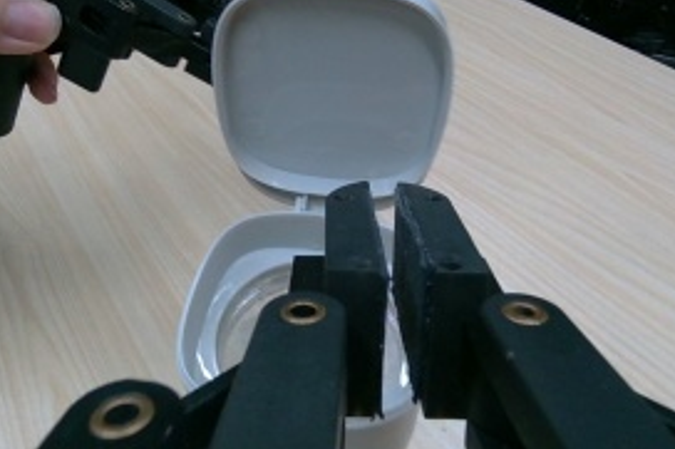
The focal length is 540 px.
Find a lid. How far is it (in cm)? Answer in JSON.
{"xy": [331, 45], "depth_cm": 17.6}
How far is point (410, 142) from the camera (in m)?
0.192
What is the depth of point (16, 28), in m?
0.180
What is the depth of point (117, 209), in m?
0.329
